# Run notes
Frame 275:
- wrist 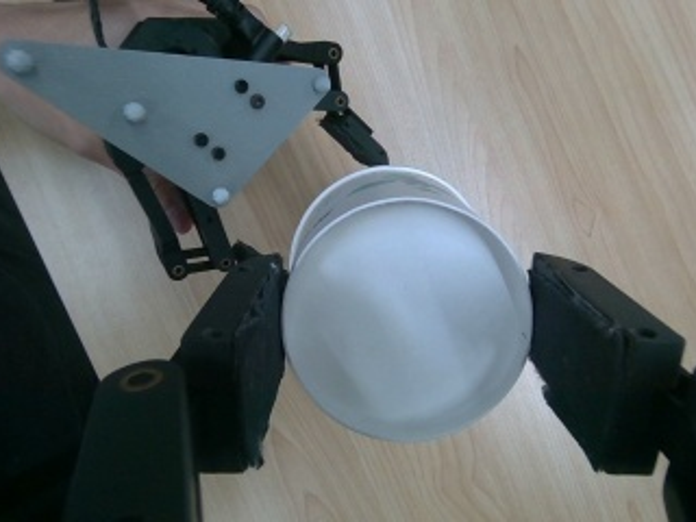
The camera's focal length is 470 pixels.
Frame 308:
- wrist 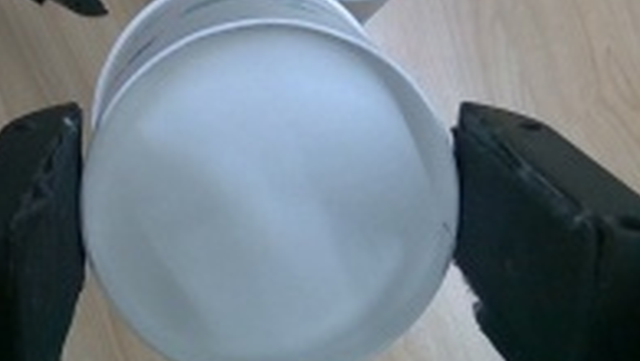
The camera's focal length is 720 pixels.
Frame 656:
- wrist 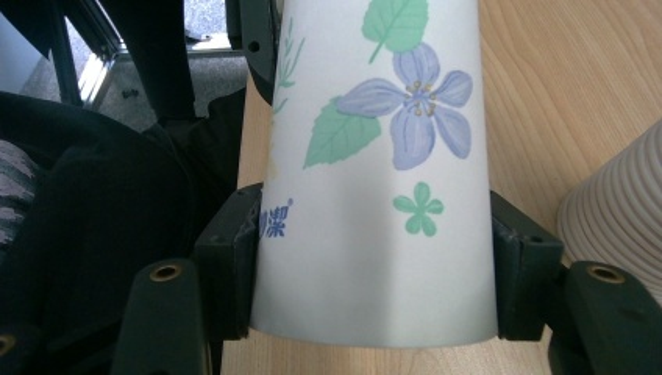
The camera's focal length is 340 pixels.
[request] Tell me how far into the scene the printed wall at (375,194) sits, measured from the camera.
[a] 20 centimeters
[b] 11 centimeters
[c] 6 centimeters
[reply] [c] 6 centimeters
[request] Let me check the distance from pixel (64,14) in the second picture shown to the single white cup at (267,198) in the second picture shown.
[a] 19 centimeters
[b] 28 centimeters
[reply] [b] 28 centimeters
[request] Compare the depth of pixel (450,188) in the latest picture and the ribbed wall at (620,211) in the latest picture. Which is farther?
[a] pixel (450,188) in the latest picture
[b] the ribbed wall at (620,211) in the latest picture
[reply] [b] the ribbed wall at (620,211) in the latest picture
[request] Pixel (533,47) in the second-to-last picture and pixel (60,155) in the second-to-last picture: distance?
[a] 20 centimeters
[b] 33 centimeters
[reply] [b] 33 centimeters
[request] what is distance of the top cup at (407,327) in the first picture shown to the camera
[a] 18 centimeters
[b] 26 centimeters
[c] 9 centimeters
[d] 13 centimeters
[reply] [c] 9 centimeters
